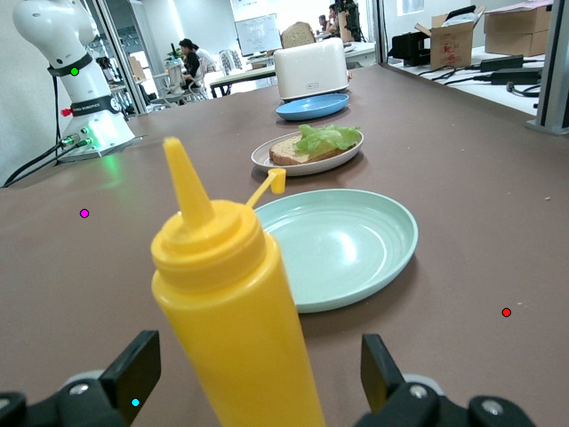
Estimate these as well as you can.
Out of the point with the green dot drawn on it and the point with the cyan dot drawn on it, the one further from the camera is the point with the green dot drawn on it.
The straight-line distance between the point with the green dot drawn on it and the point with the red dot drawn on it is 1122 mm.
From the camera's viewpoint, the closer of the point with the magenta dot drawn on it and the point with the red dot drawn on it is the point with the red dot drawn on it.
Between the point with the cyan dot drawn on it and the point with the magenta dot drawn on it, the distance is 555 mm.
